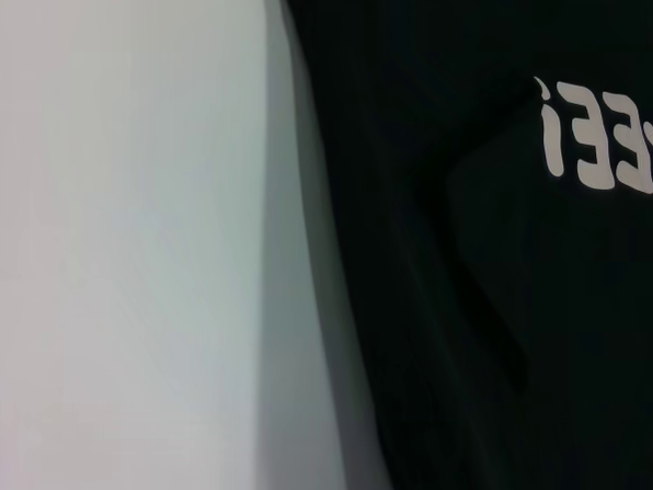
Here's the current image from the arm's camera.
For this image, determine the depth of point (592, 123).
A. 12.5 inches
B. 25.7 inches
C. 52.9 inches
A
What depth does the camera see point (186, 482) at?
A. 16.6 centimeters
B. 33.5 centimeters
A
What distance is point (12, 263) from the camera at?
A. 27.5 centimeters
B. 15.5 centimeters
B
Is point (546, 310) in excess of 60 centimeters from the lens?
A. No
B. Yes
A
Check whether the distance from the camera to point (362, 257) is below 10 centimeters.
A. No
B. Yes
A
